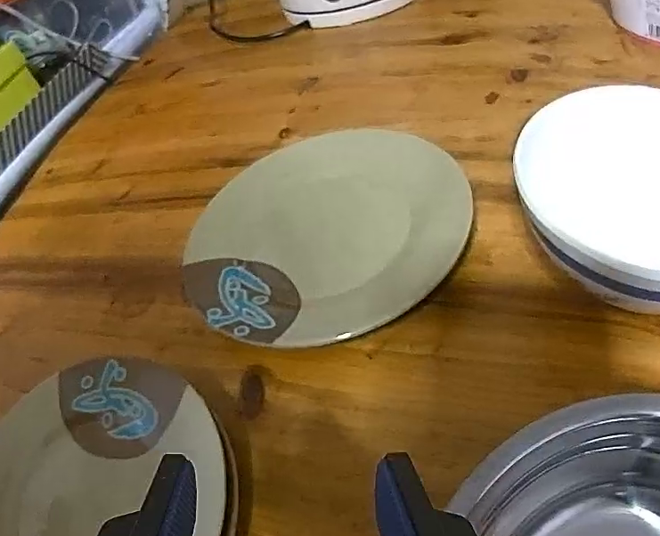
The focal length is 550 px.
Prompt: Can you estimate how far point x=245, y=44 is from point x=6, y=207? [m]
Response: The distance is about 0.31 m.

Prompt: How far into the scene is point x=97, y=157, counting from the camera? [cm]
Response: Estimated at 45 cm.

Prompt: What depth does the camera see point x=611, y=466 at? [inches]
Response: Depth: 6 in.

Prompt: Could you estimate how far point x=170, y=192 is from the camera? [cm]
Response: 37 cm or so.

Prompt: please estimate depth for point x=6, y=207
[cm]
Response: The camera is 52 cm from point x=6, y=207.

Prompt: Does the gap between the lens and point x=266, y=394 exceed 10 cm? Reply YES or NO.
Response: YES

